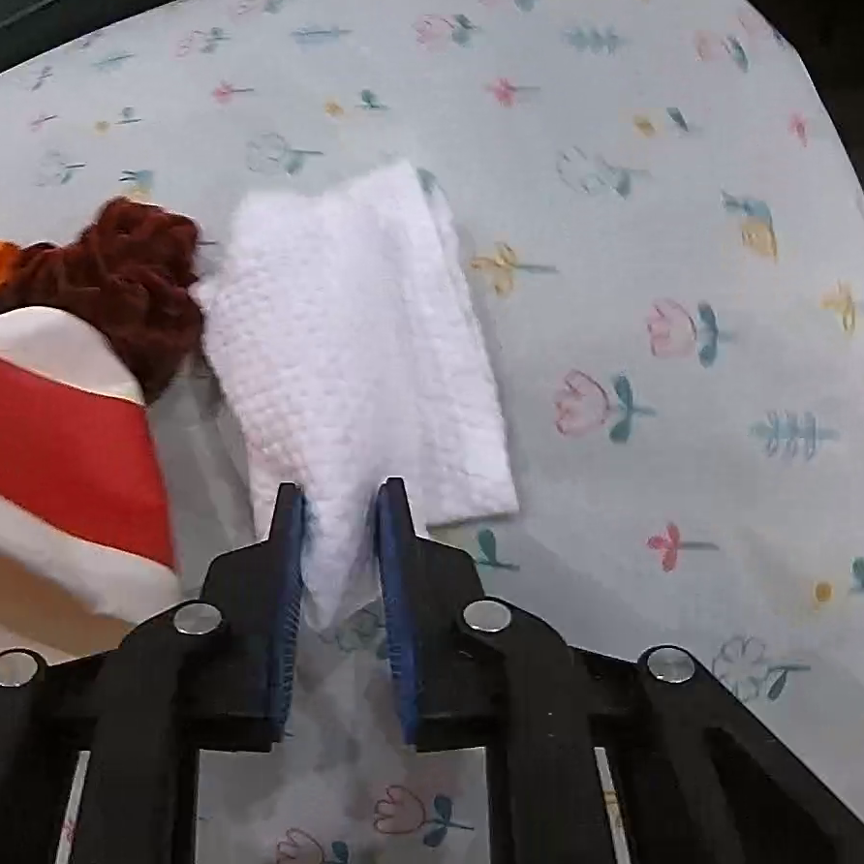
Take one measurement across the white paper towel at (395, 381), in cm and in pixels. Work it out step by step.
Real size ≈ 6.0 cm
Opposite edges: (239, 423), (489, 356)
Apparent size = √((489 - 239)² + (423 - 356)²) = 259 px
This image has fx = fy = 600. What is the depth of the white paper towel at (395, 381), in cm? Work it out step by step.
Depth = focal length × real size / apparent size = 600 × 6.0 / 259 = 13.9 cm
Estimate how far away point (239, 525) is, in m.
0.146
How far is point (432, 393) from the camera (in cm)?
13.7
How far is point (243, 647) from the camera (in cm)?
7.4
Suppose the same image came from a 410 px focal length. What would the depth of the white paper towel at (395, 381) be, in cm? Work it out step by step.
Depth = focal length × real size / apparent size = 410 × 6.0 / 259 = 9.5 cm
